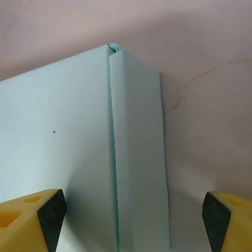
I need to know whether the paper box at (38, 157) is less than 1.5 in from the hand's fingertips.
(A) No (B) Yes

A

